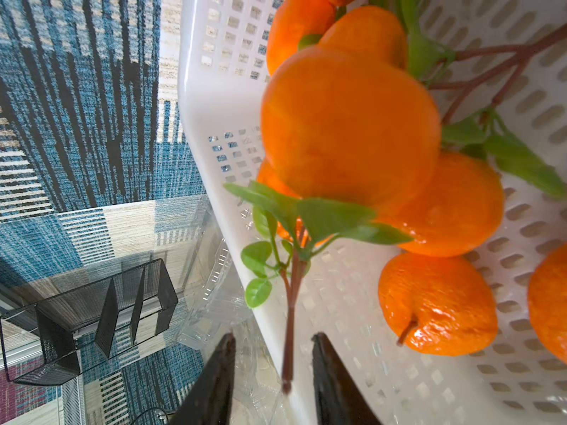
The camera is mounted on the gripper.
Input: is point [440, 272] nearer to camera compared to point [364, 372]
Output: Yes.
Input: What is the distance between the camera and point [18, 410]? Give it in millimeters.
Output: 650
Input: How far into the scene is point [442, 264], counting from the camera? Give it in millimeters.
Output: 128
Input: Looking at this photo, what's the depth of point [480, 198]? Give it in millimeters.
Output: 99
Input: Using depth, how far is point [364, 372] from point [442, 264]? Give it in millimeters.
Output: 77
Input: How far does the camera sit from point [202, 202]? Give it in millimeters.
Output: 525
Input: How far is point [125, 182] from where the picture was taken? Give it in millimeters.
Output: 380
